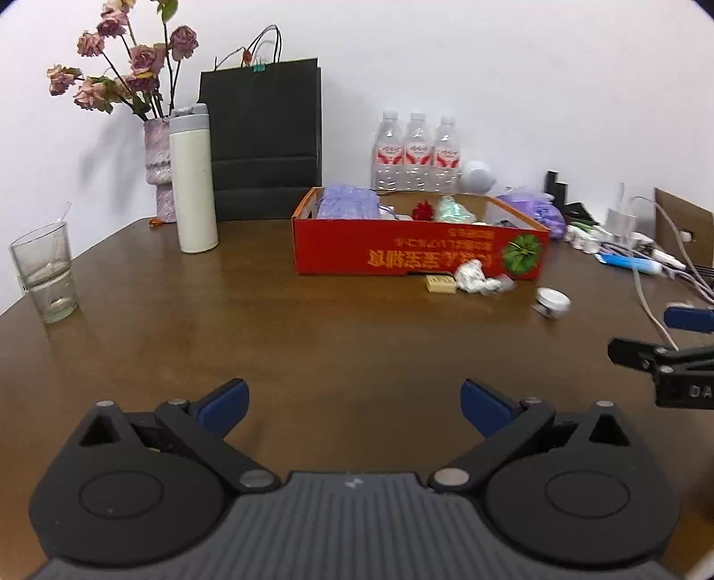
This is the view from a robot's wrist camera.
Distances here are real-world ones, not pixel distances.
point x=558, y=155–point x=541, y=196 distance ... 9.0 in
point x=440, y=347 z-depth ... 10.8 in
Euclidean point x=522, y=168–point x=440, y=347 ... 25.9 in
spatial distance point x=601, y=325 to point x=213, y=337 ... 16.1 in
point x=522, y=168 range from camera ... 27.8 in
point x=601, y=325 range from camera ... 12.1 in
